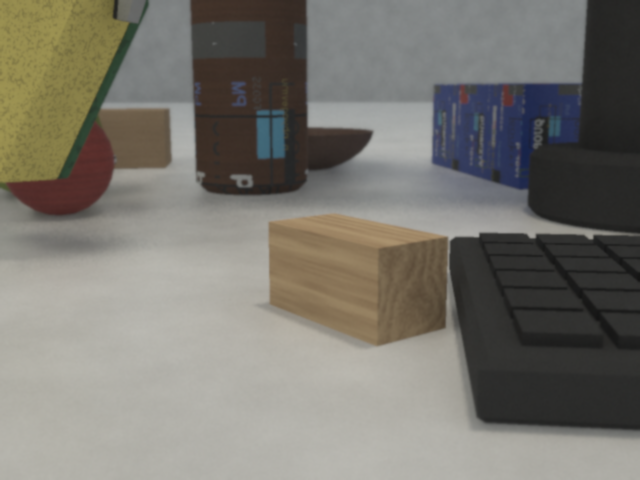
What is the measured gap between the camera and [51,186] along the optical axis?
0.381 meters

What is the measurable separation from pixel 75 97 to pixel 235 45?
17.2 cm

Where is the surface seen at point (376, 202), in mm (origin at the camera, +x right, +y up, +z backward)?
(33, 22, -452)

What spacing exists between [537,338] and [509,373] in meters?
0.012

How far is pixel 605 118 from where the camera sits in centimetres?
37.5

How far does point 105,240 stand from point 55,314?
0.114 meters

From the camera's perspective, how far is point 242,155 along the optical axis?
47.1 cm

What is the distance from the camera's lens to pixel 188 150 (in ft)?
2.710

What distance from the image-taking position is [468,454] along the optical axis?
0.142m

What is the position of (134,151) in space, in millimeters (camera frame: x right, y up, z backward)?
(-153, 73, -638)

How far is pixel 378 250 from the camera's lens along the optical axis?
0.644 ft

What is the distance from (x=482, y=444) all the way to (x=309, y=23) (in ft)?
10.608

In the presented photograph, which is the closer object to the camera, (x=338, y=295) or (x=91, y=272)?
(x=338, y=295)

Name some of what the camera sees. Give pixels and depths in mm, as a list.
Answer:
- box (501,126): 526 mm

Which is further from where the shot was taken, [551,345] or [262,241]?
[262,241]

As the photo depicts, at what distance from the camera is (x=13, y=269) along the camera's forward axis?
0.944 ft

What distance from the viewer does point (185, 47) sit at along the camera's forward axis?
10.778 feet

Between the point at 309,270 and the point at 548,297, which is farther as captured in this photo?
the point at 309,270
